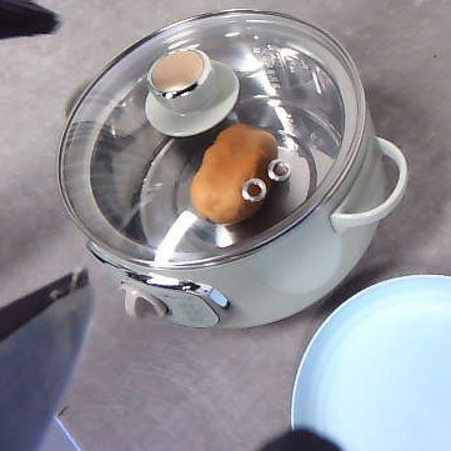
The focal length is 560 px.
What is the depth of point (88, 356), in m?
0.491
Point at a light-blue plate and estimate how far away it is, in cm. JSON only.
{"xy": [400, 380], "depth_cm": 8.3}
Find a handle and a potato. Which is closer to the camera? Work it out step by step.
Handle: pixel (341, 220), depth ≈ 37.4 cm
Potato: pixel (241, 151), depth ≈ 44.6 cm
Compare the depths: 37.4 < 44.6
Closer: handle
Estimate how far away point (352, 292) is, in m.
0.470
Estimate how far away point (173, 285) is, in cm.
37.9
